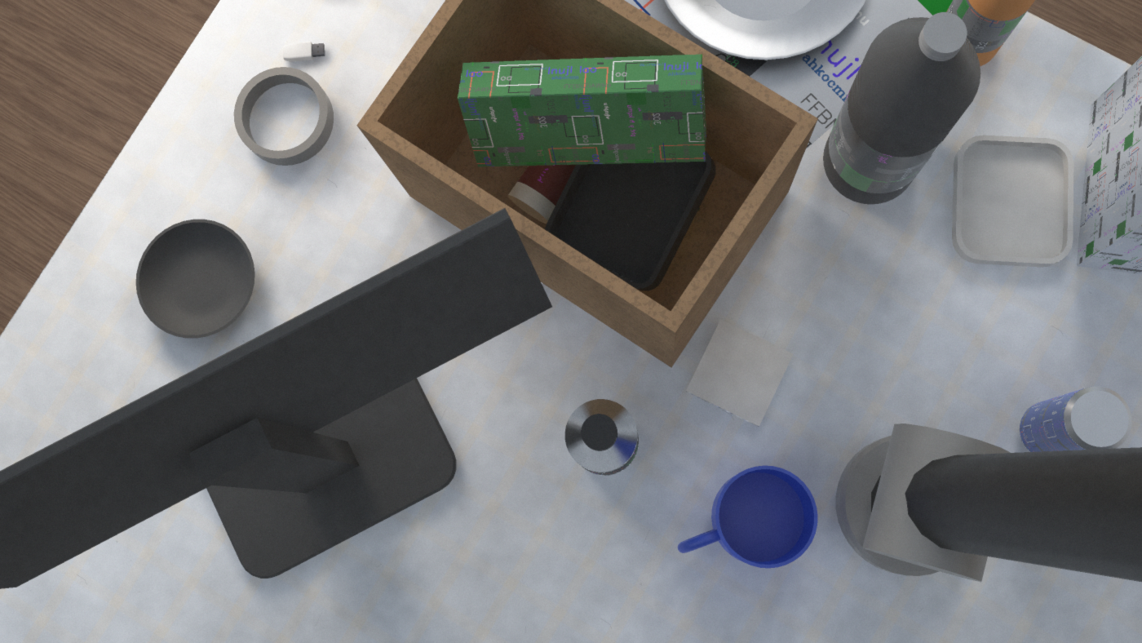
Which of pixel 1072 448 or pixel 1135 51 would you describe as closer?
pixel 1072 448

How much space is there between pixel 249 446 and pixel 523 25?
1.619 ft

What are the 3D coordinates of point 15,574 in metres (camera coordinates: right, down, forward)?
(-0.442, 0.201, 1.002)

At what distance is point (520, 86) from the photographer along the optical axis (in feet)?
3.25

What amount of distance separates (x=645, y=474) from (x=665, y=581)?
97 millimetres

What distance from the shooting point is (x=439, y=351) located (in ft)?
3.29

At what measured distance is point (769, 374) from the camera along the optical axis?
115.2cm

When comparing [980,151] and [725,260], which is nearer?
[725,260]

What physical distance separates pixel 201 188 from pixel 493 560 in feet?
1.50

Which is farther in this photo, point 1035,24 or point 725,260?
point 1035,24

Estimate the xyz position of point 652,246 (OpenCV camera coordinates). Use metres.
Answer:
(0.074, -0.068, 1.137)

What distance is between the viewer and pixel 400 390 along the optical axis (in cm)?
117.1

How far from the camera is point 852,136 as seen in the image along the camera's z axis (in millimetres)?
1049

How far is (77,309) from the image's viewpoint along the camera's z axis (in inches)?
47.83

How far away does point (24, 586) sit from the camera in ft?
3.86

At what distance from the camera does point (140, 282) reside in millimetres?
1194

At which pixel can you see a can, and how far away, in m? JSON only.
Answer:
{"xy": [1077, 422], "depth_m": 1.005}

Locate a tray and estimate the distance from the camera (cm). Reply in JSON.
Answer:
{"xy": [631, 215], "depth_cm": 114.2}

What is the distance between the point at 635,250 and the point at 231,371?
47.0cm
